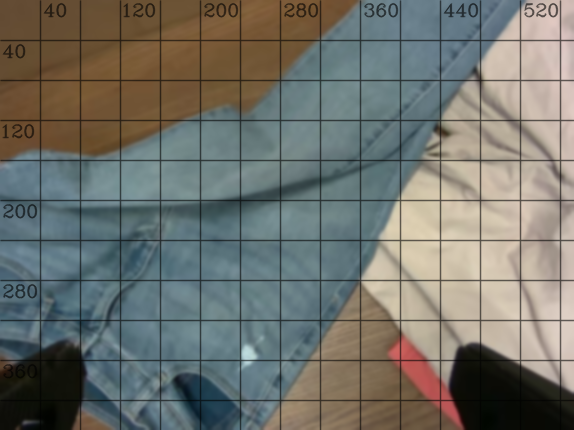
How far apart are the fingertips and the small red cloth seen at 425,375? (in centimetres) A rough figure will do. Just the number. 34
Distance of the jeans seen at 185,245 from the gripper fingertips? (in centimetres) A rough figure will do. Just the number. 38
